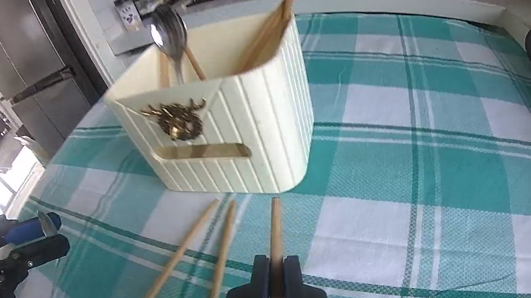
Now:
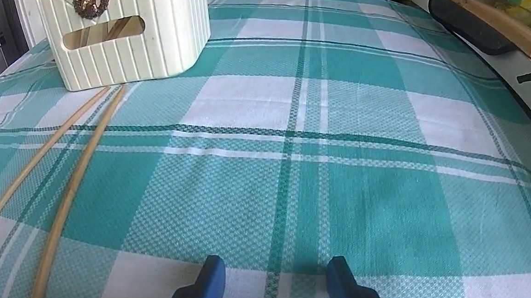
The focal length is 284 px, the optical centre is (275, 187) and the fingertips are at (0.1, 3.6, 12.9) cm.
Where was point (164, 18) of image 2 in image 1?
[272, 147]
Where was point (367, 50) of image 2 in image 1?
[477, 144]
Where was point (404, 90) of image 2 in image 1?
[509, 212]
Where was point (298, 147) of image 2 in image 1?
out of view
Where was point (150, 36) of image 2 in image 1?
[259, 162]
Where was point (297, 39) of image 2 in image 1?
[407, 128]
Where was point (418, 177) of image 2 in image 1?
out of view
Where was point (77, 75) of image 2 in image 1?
[176, 180]
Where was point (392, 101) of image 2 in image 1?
[497, 234]
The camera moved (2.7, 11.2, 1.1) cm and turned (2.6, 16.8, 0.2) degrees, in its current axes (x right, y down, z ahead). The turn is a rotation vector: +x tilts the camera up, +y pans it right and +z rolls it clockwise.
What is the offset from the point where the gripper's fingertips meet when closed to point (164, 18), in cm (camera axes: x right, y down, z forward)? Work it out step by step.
Match in image 1: (272, 147)
Lens distortion: too large to triangulate
Estimated depth ≈ 18.0 cm
Right of the camera ≈ -8.6 cm
Down from the camera ≈ -13.2 cm
Offset = (right, down, depth) − fingertips = (-8.6, -13.2, 18.0) − (0.1, 3.6, 12.9) = (-8.7, -16.8, 5.1) cm
Between the fingers? no
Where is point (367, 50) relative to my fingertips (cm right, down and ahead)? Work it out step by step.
Match in image 1: (477, 144)
Lens distortion: too large to triangulate
Estimated depth ≈ 26.1 cm
Right of the camera ≈ 9.6 cm
Down from the camera ≈ -14.4 cm
Offset = (right, down, depth) − fingertips = (9.6, -14.4, 26.1) − (0.1, 3.6, 12.9) = (9.5, -18.0, 13.2) cm
Between the fingers? no
